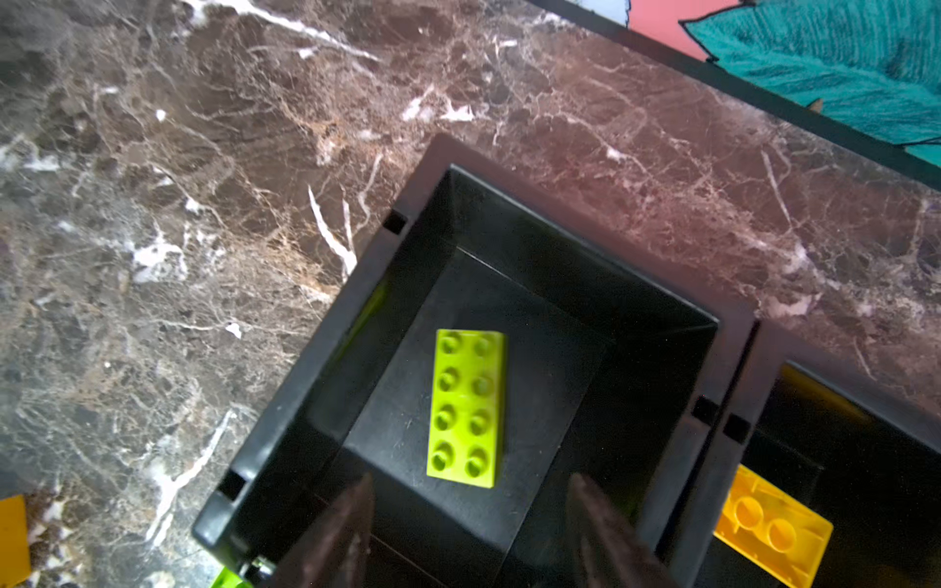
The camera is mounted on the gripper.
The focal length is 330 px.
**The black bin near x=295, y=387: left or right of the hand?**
left

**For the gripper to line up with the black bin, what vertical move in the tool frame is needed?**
2.0cm up

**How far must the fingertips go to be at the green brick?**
4.5cm

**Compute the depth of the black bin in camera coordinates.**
10.2cm

